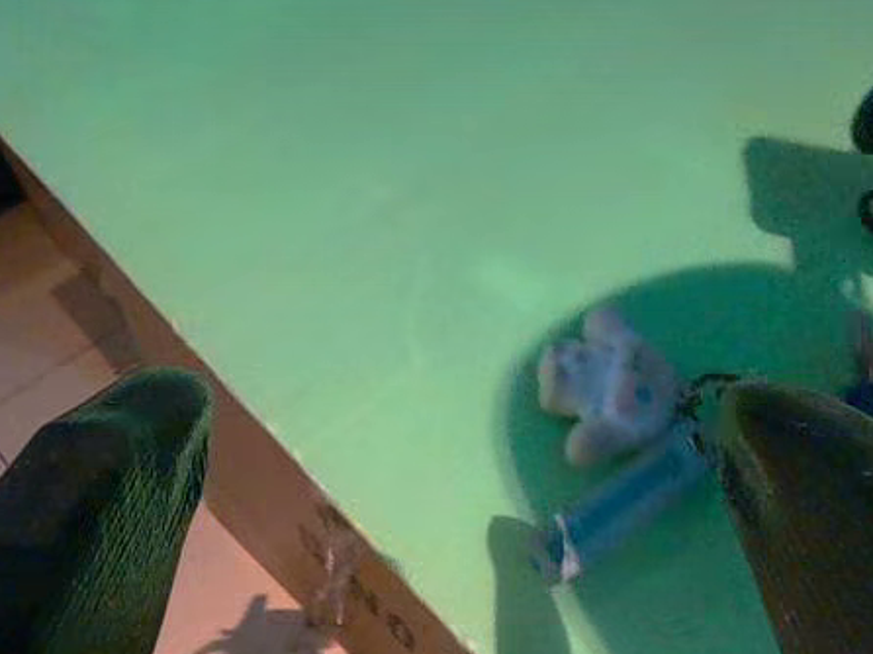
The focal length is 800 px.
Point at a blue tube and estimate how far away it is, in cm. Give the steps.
Pixel: (633, 498)
Edges: (537, 569), (696, 448)
Size in the image = sqrt((696 - 537)^2 + (569 - 448)^2) = 200 px
Physical size ≈ 5.5 cm
Depth = focal length * physical size / size in the image = 800 * 5.5 / 200 = 22.0 cm
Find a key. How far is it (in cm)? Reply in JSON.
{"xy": [872, 392], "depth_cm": 23.9}
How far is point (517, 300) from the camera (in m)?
0.26
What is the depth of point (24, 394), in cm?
85.2
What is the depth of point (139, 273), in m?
0.26
